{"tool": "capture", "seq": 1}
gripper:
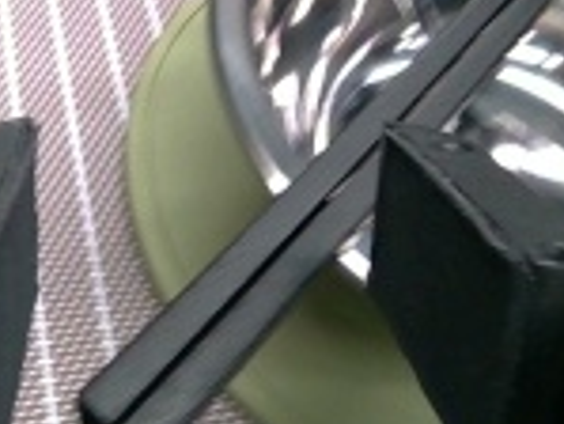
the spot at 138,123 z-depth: 19 cm
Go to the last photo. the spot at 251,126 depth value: 13 cm
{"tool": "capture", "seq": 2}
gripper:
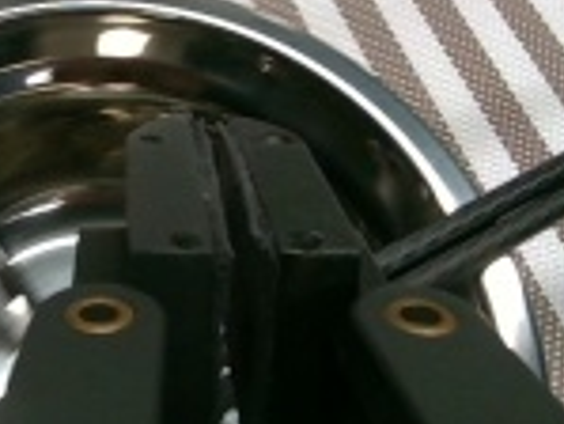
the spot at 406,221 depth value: 15 cm
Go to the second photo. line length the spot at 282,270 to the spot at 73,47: 9 cm
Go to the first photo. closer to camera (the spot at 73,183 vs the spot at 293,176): the spot at 293,176
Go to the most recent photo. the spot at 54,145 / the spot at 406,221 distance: 7 cm
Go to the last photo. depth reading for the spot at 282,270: 8 cm
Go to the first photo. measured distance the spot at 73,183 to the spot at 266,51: 5 cm
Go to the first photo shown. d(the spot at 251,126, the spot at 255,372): 5 cm
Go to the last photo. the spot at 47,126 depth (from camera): 16 cm
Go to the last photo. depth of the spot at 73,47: 15 cm
